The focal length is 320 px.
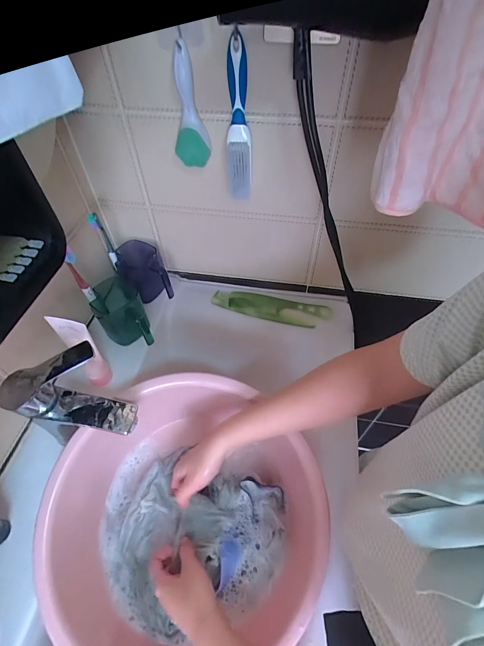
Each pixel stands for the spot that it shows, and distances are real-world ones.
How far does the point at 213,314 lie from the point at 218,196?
234 millimetres

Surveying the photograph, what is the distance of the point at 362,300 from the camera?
26.12 inches

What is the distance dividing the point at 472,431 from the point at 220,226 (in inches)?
19.32

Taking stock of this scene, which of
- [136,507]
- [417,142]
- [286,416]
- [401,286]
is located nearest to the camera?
[417,142]

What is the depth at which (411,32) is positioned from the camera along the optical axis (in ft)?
1.026

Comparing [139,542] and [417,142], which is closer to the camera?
[417,142]

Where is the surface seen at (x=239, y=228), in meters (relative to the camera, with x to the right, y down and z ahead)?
(-0.004, -0.170, 0.587)

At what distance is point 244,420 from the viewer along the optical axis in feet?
1.330

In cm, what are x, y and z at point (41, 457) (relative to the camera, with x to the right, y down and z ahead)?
(-29.8, 20.0, 48.3)

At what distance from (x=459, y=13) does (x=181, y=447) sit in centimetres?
57.1

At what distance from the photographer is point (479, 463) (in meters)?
0.201

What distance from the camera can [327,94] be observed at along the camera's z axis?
54.3 centimetres

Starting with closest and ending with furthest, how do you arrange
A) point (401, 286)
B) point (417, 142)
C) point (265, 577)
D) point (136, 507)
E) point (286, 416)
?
1. point (417, 142)
2. point (286, 416)
3. point (265, 577)
4. point (136, 507)
5. point (401, 286)

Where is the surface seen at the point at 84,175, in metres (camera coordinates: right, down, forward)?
(-0.268, -0.250, 0.550)

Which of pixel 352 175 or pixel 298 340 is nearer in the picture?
pixel 352 175

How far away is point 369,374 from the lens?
363 mm

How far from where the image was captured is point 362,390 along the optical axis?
36.8cm

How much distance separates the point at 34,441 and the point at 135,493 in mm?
172

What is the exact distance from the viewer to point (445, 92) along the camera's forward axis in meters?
0.223

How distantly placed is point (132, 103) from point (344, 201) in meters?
0.341

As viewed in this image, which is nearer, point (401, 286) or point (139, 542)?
point (139, 542)

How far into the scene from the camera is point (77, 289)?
53.2cm

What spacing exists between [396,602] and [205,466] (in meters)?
0.240
